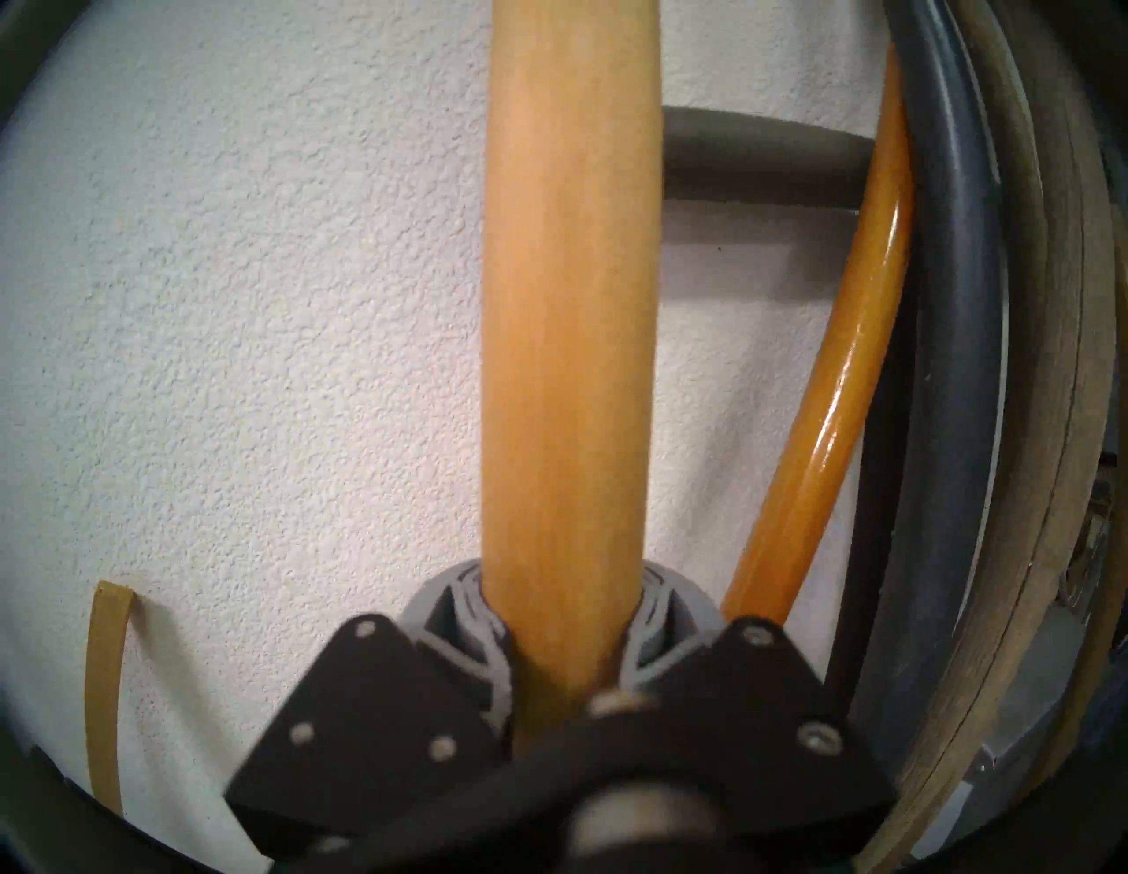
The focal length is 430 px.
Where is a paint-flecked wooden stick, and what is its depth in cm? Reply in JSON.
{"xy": [573, 141], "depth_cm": 7.1}
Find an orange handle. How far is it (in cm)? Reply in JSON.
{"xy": [804, 486], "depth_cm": 13.6}
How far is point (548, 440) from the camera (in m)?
0.077
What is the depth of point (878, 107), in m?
0.196
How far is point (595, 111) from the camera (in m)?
0.071
